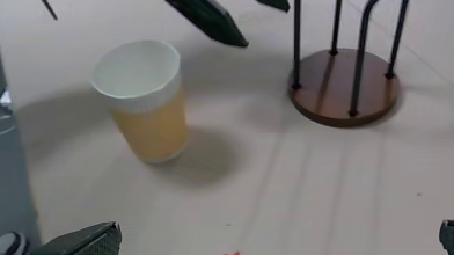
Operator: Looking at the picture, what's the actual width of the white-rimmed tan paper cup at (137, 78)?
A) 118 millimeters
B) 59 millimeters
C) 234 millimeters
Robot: B
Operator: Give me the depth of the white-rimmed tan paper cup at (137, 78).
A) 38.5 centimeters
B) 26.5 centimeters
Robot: A
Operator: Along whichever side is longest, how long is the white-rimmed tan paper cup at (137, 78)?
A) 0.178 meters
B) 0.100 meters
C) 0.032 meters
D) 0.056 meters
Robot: B
